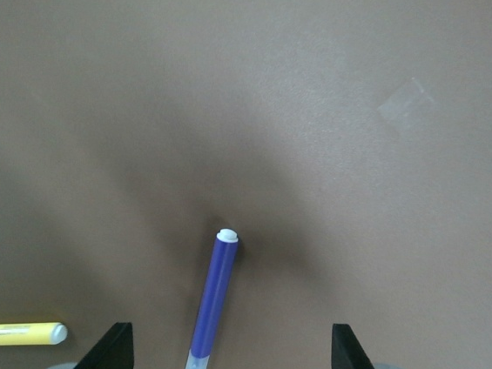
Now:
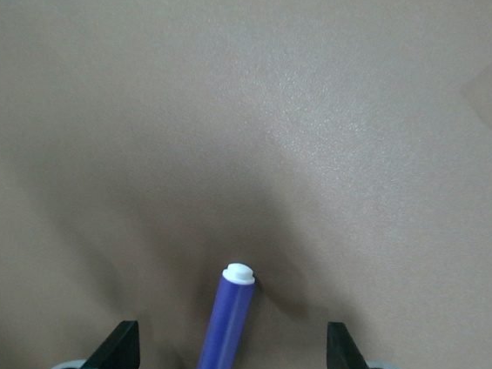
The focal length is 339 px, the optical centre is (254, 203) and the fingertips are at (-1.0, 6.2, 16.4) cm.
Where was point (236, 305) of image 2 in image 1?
[225, 259]
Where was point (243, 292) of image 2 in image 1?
[230, 249]
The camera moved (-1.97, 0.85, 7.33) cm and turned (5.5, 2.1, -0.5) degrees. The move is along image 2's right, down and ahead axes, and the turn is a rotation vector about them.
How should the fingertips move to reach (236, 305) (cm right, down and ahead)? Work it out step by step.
In image 1: (225, 259)
Lens distortion: small
Corrected for the turn = (225, 259) rotated by (-5.5, -2.1, 0.5) degrees = (211, 293)
Parallax in x = 211 - 236 = -25 px
Pixels from centre = 211 - 254 = -43 px
Depth = (focal length × move right - pixels from centre × move ahead) / parallax = (339 × (-1.97) - (-43) × 7.33) / (-25) = (-667.83 - (-315.19)) / (-25) = -352.64 / (-25) = 14.1 cm
Right of the camera = (x - centre x) × depth / focal length = (236 - 254) × 14.1 / 339 = -0.7 cm
Down from the camera = (y - centre y) × depth / focal length = (305 - 203) × 14.1 / 339 = 4.2 cm
From the fingertips = (right, down, depth) - fingertips = (-0.7, 4.2, 14.1) - (-1.0, 6.2, 16.4) = (0.3, -2.0, -2.3) cm
Between the fingers? no
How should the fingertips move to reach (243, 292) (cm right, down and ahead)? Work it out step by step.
In image 1: (230, 249)
Lens distortion: small
Corrected for the turn = (230, 249) rotated by (-5.5, -2.1, 0.5) degrees = (216, 283)
Parallax in x = 216 - 243 = -27 px
Pixels from centre = 216 - 254 = -38 px
Depth = (focal length × move right - pixels from centre × move ahead) / parallax = (339 × (-1.97) - (-38) × 7.33) / (-27) = (-667.83 - (-278.54)) / (-27) = -389.29 / (-27) = 14.4 cm
Right of the camera = (x - centre x) × depth / focal length = (243 - 254) × 14.4 / 339 = -0.5 cm
Down from the camera = (y - centre y) × depth / focal length = (292 - 203) × 14.4 / 339 = 3.8 cm
From the fingertips = (right, down, depth) - fingertips = (-0.5, 3.8, 14.4) - (-1.0, 6.2, 16.4) = (0.5, -2.4, -2.0) cm
Between the fingers? no
